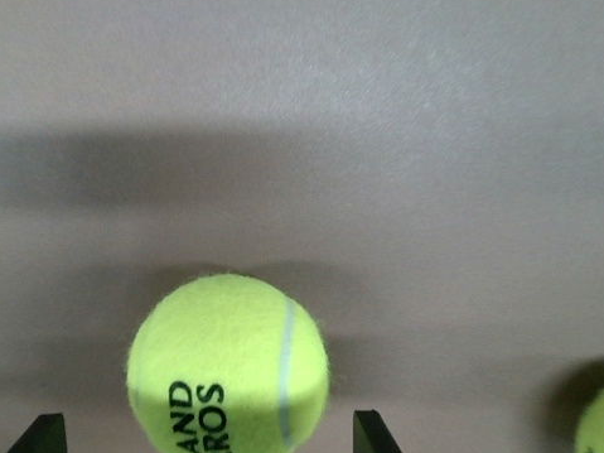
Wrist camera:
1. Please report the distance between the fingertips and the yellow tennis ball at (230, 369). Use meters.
0.034
